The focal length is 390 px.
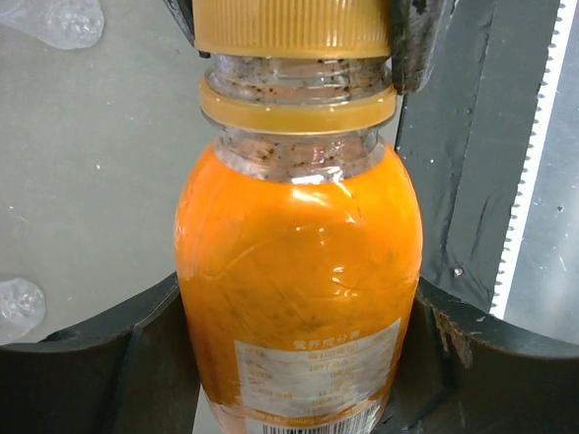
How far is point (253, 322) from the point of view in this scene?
0.077 meters

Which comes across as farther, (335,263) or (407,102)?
(407,102)

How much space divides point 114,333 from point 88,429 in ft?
0.055

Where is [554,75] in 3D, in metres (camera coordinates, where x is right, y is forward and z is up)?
(0.234, 0.332, 0.125)

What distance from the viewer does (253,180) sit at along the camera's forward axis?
0.073 m

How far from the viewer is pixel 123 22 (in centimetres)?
36.5

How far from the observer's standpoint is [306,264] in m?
0.072

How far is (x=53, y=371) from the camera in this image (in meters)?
0.052

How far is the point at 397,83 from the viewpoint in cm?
7.1

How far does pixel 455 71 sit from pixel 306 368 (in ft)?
1.106

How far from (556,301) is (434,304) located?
1.146 feet

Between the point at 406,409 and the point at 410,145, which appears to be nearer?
the point at 406,409

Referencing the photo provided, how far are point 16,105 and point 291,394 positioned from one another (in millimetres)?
433

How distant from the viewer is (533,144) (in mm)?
341

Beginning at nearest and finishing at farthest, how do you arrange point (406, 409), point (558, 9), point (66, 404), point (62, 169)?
point (66, 404)
point (406, 409)
point (558, 9)
point (62, 169)

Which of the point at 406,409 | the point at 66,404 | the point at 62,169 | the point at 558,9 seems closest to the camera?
the point at 66,404

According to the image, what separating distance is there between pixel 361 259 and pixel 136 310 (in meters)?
0.053

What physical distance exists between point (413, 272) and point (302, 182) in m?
0.035

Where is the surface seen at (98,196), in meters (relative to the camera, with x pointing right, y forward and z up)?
(-0.194, 0.390, 0.020)

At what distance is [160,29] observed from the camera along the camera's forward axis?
1.192ft

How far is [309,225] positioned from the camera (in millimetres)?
71

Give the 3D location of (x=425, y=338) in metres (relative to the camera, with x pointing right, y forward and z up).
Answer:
(0.032, 0.089, -0.028)

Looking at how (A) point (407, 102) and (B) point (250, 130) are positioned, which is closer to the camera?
(B) point (250, 130)
